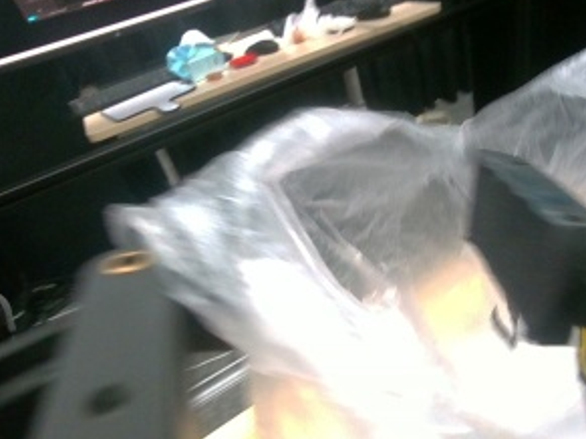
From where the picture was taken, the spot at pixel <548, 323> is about 8.0cm away.
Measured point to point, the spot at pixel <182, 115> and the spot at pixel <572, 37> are 102.0cm apart.
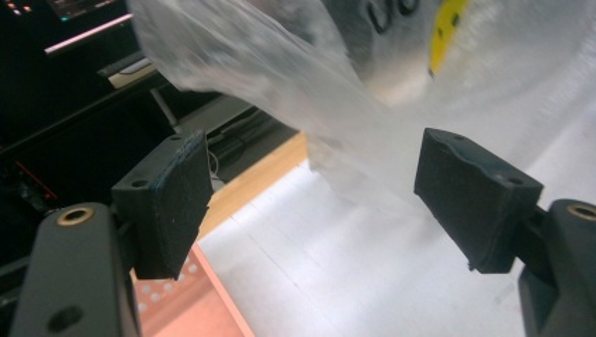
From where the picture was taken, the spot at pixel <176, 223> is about 8.3cm away.
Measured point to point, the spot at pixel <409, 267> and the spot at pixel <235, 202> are 26.8cm apart.
